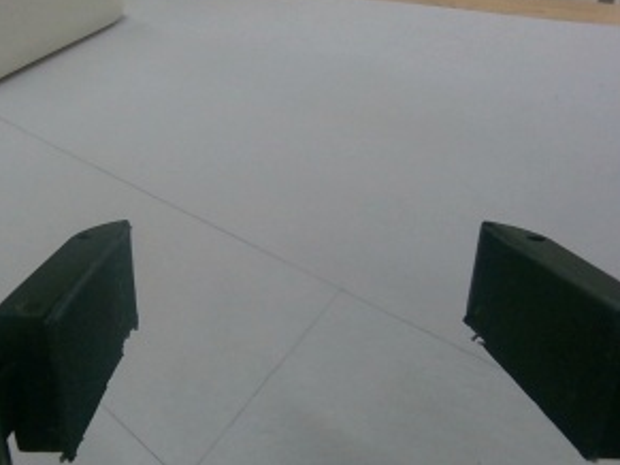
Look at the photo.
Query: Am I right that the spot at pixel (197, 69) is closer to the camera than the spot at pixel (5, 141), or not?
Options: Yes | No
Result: No
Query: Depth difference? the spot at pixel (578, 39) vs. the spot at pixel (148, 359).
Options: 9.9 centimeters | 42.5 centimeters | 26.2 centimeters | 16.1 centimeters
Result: 16.1 centimeters
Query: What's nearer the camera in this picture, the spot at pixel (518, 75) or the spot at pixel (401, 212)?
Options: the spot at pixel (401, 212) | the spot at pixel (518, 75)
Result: the spot at pixel (401, 212)
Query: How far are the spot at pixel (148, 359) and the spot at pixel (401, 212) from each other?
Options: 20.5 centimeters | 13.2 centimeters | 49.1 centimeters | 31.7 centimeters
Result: 13.2 centimeters
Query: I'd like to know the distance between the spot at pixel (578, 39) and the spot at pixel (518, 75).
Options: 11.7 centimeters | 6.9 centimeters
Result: 6.9 centimeters
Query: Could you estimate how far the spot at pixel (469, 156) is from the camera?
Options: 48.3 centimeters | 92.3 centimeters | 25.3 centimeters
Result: 25.3 centimeters
